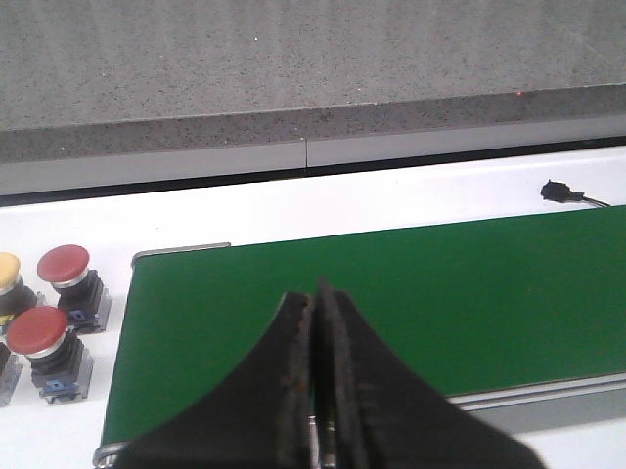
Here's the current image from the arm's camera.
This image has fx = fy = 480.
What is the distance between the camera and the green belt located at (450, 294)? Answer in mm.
about 361 millimeters
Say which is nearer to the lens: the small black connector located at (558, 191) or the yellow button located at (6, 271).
the yellow button
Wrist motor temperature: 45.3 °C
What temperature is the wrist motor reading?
45.3 °C
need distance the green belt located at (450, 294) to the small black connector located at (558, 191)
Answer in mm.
about 260 millimeters
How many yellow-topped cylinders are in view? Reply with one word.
One
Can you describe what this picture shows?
A dark gripper reaches over a flat green surface set in a white worktop, with some red- and yellow-topped dark cylinders on the left, a small black item at the upper right and a speckled grey surface behind.
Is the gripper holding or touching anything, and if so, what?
Nothing that can be seen
